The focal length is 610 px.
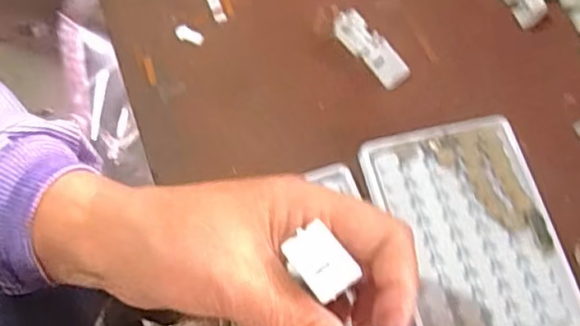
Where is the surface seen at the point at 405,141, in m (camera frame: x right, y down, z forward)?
(0.069, -0.013, 0.365)

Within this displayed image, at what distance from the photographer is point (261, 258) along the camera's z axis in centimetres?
23.9

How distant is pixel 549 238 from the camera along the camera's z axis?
1.147ft

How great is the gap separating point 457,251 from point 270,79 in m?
0.16

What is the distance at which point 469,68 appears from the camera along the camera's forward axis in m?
0.41

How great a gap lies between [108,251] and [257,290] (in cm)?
6.3

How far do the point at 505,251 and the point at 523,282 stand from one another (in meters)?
0.02

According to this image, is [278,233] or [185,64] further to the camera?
[185,64]

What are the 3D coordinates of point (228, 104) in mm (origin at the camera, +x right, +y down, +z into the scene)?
(-40, -38, 392)

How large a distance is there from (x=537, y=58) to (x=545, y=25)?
0.086 feet

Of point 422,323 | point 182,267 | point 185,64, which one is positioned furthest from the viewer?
point 185,64

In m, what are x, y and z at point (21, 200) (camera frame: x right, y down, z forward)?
(-0.114, 0.016, 0.258)

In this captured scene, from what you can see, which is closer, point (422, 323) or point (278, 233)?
point (278, 233)

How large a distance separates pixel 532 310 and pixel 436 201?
7.8 centimetres

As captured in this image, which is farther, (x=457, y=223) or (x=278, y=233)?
(x=457, y=223)

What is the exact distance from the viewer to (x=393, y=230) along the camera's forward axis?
0.25 meters

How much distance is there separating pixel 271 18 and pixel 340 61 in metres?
0.06

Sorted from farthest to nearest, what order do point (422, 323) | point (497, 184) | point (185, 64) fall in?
1. point (185, 64)
2. point (497, 184)
3. point (422, 323)

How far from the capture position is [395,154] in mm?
364

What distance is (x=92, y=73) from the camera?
0.87 metres

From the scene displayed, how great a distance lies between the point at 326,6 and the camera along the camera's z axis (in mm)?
420

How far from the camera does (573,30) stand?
41.9 cm

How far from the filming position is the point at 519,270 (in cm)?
34.4
